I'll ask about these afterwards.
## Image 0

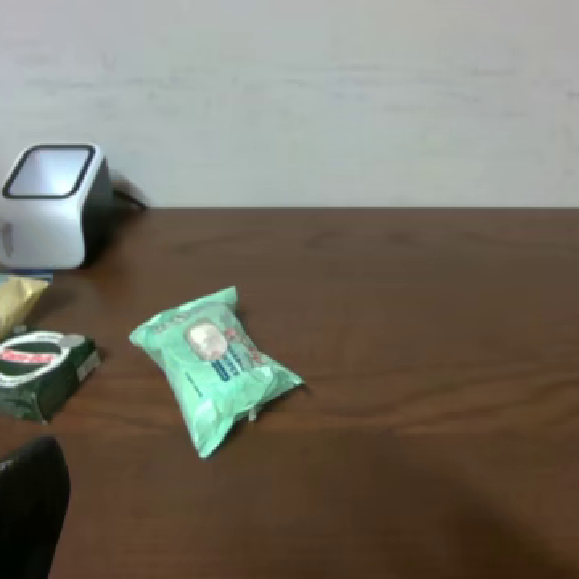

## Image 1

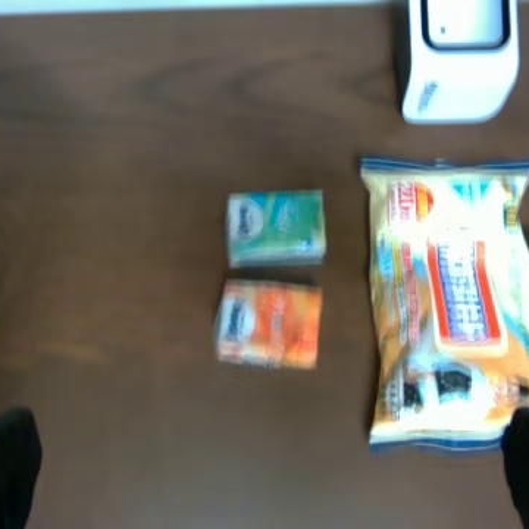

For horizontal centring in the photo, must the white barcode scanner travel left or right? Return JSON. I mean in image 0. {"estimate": "right"}
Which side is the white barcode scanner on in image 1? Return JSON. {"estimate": "right"}
